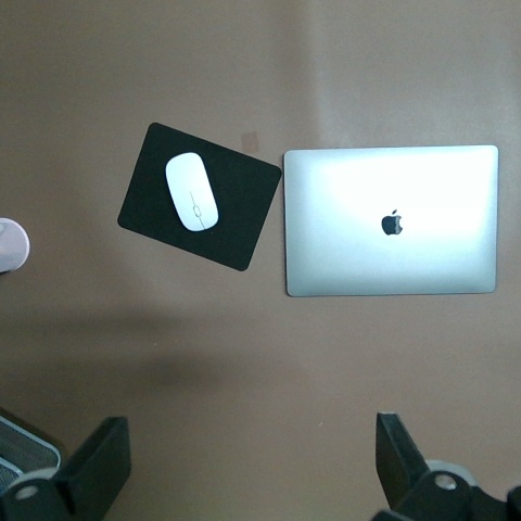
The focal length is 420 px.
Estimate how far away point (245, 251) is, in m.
0.622
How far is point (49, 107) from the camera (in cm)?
61.4
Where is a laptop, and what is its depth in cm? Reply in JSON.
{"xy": [384, 221], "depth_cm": 60.4}
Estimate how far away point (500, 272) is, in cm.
61.0
